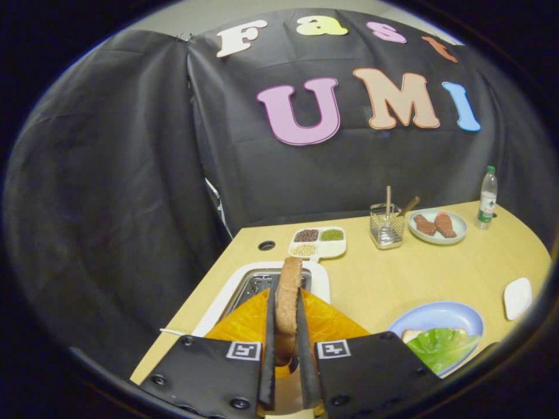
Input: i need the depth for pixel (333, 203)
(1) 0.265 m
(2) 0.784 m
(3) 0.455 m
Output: 2
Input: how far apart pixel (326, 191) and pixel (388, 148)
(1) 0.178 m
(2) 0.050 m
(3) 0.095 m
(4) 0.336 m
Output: 4
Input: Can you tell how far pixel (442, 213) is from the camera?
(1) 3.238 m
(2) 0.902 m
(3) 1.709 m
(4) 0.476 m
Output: 4
